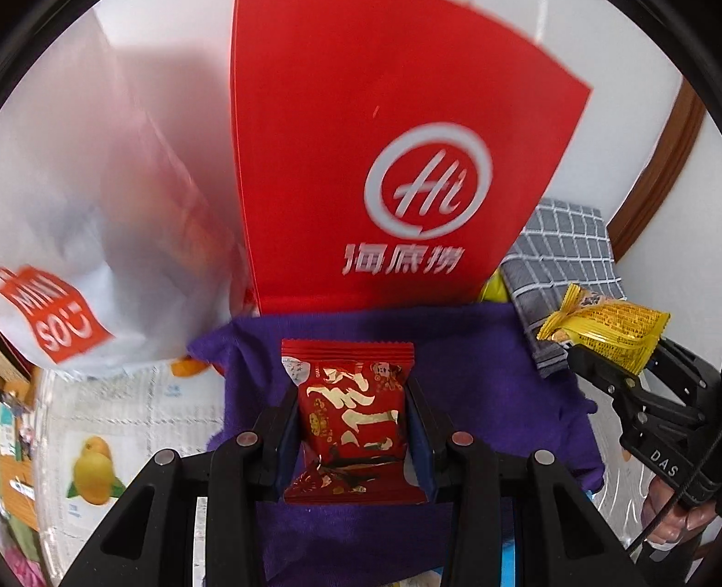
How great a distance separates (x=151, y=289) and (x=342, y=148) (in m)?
0.138

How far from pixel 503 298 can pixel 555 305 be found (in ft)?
0.212

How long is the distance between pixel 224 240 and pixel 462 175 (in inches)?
7.19

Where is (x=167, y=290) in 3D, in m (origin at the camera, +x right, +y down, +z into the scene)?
(-0.124, -0.004, 0.152)

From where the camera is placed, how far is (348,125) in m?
0.121

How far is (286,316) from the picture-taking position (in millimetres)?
221

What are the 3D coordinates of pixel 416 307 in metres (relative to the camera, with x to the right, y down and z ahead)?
(0.051, 0.012, 0.260)

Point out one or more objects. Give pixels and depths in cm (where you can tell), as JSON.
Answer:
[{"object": "purple cloth", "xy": [474, 362], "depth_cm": 25.9}, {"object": "white Miniso plastic bag", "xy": [82, 214]}, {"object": "white Hi logo", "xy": [381, 178], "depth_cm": 15.0}, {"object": "fruit-print table cover", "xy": [96, 454]}]

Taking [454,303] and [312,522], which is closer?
[312,522]

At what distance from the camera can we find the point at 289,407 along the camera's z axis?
3.50 inches

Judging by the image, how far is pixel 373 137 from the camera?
129mm

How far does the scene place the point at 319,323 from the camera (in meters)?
0.228

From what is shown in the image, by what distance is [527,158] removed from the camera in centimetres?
15.4

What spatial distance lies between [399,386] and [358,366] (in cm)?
1.7

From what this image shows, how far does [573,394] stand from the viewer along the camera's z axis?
22.1 centimetres

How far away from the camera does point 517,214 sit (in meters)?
0.197

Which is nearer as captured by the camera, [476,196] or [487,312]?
[476,196]

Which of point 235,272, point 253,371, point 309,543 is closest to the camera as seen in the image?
point 309,543
